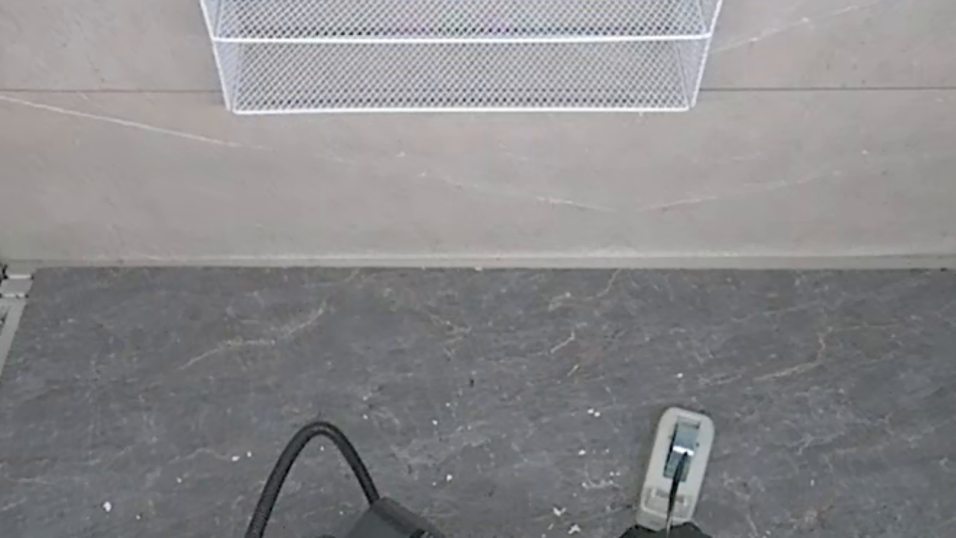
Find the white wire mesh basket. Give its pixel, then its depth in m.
(331, 28), 0.955 m
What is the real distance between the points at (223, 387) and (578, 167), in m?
0.453
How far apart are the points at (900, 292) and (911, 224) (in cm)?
8.8
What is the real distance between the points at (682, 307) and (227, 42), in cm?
58.0
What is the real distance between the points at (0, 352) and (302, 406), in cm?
35.3
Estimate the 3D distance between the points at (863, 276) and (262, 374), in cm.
69.9
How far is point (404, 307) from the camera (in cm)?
119.2
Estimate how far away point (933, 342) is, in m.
1.170
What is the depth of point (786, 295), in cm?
120.7
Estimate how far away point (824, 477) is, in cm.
105.1
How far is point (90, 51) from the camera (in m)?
1.051
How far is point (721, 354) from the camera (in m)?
1.151
